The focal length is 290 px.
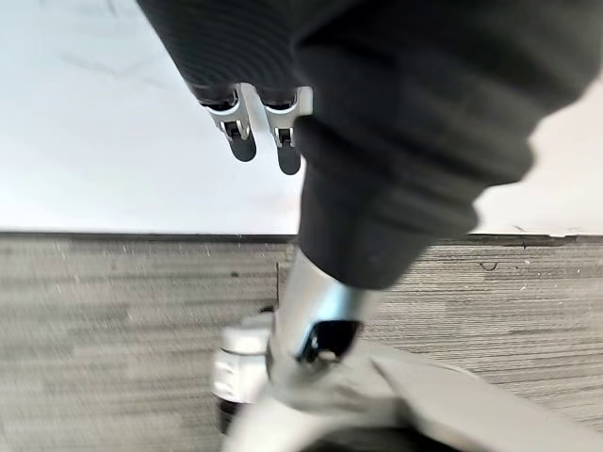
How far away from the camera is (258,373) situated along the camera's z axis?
18.9 cm

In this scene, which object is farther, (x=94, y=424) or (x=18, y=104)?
(x=94, y=424)

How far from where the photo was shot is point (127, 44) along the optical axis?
142 millimetres

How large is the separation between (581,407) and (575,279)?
28.9cm

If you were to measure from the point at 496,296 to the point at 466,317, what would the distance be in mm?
85

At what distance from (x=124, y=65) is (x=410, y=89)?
0.528 feet

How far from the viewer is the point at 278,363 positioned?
0.10m

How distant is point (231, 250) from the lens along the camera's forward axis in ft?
1.91

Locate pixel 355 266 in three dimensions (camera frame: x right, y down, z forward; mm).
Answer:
(13, 7, 80)

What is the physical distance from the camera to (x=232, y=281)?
577mm

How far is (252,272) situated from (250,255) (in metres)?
0.03

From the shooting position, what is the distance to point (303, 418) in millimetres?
121

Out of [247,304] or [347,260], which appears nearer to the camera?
[347,260]

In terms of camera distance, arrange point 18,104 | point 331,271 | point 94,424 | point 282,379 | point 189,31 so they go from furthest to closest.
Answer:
point 94,424, point 18,104, point 282,379, point 331,271, point 189,31

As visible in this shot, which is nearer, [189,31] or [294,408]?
[189,31]

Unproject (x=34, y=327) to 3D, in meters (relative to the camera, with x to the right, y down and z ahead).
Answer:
(-0.485, 0.154, 0.527)

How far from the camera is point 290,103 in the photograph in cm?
12.4

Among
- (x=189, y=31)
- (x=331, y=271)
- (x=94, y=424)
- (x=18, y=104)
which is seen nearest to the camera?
(x=189, y=31)

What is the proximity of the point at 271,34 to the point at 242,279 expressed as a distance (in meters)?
0.54

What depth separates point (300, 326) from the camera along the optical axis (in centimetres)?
9.0

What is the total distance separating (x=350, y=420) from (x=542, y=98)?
122mm

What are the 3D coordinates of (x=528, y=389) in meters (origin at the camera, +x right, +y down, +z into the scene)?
(0.485, 0.325, 0.644)

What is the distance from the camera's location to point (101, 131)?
188mm
